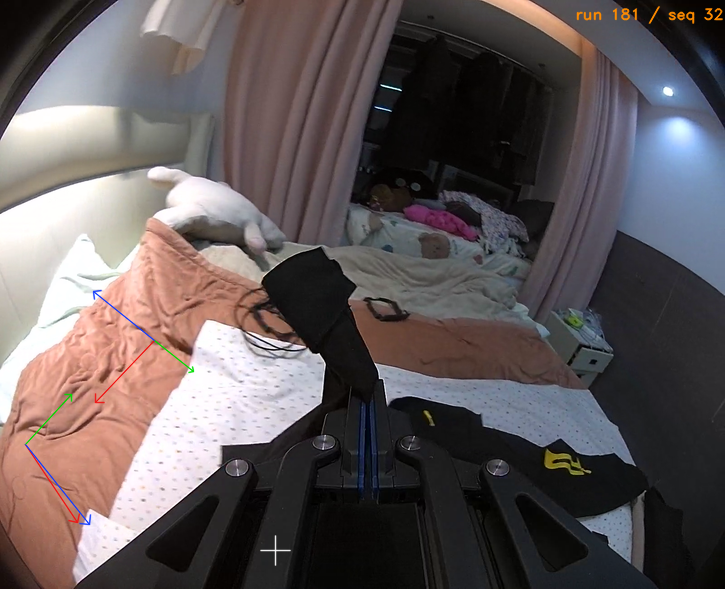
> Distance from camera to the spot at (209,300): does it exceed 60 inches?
no
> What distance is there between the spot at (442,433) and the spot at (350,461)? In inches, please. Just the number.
22.5
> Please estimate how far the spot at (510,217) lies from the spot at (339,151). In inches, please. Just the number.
49.2
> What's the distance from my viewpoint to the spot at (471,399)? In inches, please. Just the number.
26.9
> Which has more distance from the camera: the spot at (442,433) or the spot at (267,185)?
spot at (267,185)
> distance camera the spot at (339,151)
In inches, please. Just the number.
46.9
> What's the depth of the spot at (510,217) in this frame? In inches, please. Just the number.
65.2
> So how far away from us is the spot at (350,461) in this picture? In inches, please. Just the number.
2.9
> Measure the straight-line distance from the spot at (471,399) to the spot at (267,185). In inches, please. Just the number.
52.9
